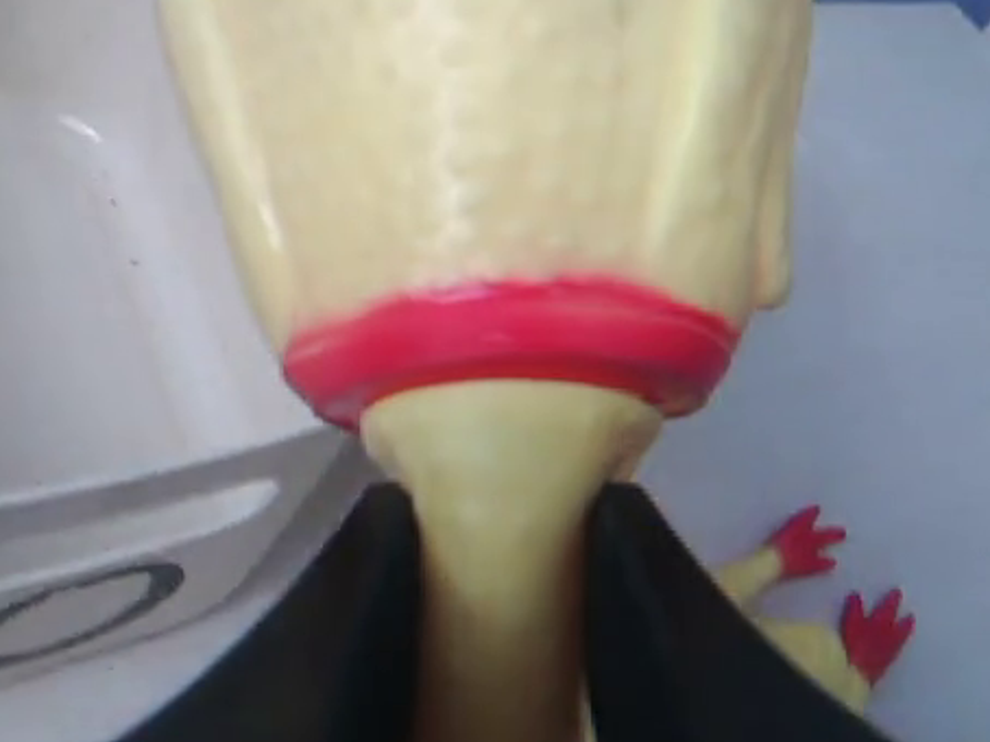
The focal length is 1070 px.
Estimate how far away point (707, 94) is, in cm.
10.0
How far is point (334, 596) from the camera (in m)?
0.09
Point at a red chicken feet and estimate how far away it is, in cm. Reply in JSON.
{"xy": [873, 636], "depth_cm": 44.8}
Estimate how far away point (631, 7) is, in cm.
9.7
